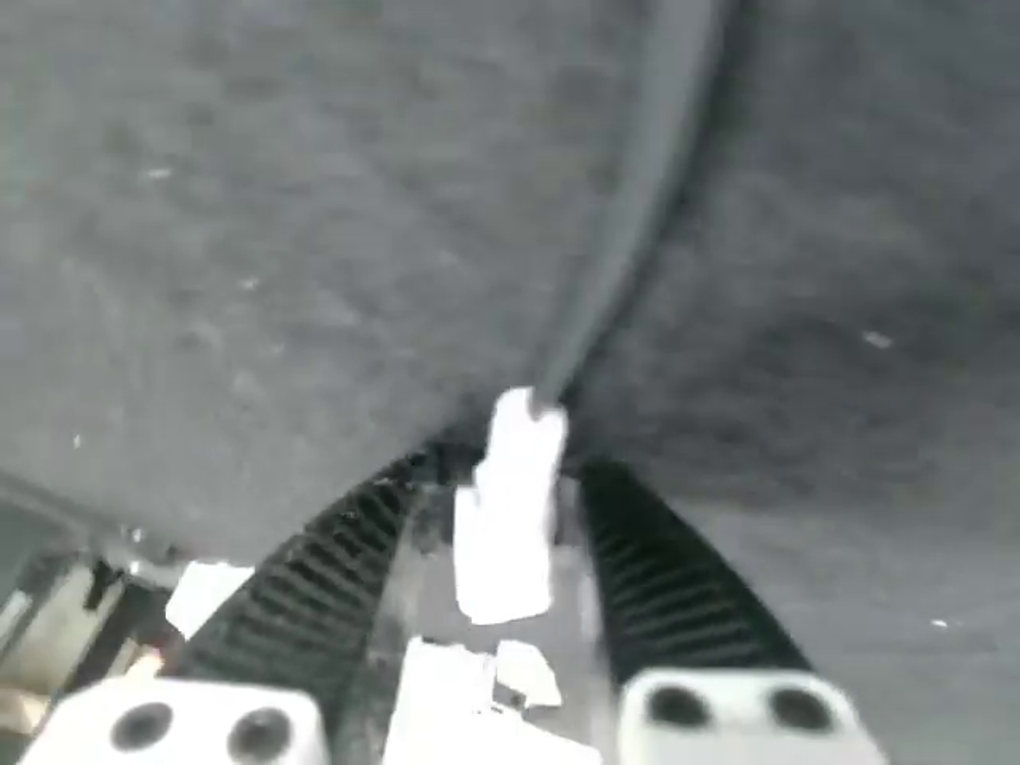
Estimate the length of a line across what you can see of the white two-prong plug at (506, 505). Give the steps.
True span ≈ 1.7 cm
Opposite edges: (454, 501), (553, 510)
Span in the image = sqrt((553 - 454)^2 + (510 - 501)^2) = 99 px
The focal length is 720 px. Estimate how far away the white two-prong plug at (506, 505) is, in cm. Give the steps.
Depth = focal length * true span / span in the image = 720 * 1.7 / 99 = 12.4 cm
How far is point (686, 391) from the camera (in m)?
0.100
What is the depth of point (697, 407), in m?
0.102
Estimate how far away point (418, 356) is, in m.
0.109
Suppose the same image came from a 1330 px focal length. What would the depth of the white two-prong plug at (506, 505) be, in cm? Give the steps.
Depth = focal length * true span / span in the image = 1330 * 1.7 / 99 = 22.8 cm
